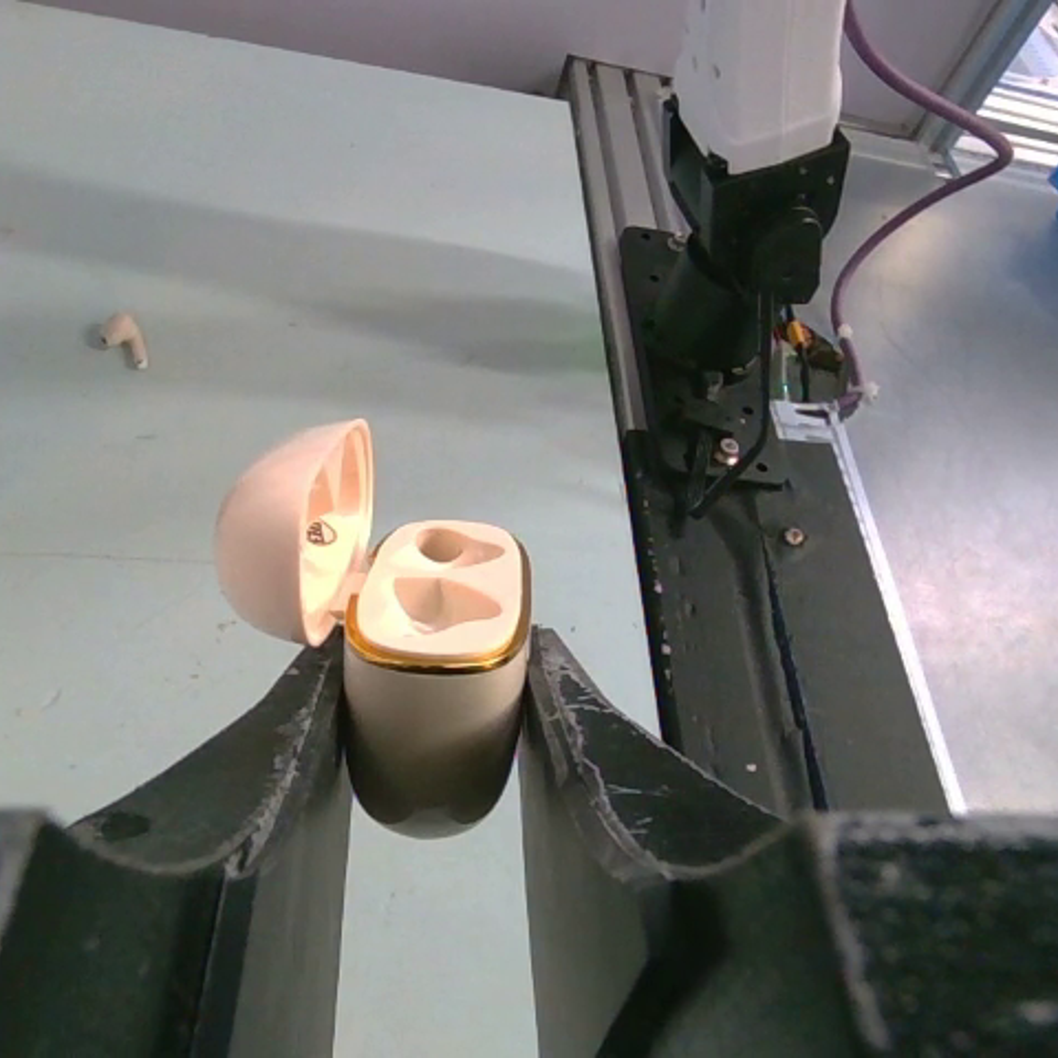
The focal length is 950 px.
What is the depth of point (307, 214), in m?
0.553
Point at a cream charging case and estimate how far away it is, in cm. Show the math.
Position in the image: (424, 594)
Edge pixels: (287, 439), (507, 777)
Size in pixels = √((507 - 287)² + (777 - 439)²) = 403 px
Physical size ≈ 5.0 cm
Distance = focal length × physical size / size in pixels = 950 × 5.0 / 403 = 11.8 cm
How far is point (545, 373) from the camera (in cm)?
51.4
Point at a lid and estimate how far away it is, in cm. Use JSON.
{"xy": [294, 508], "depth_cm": 11.0}
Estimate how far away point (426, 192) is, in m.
0.587
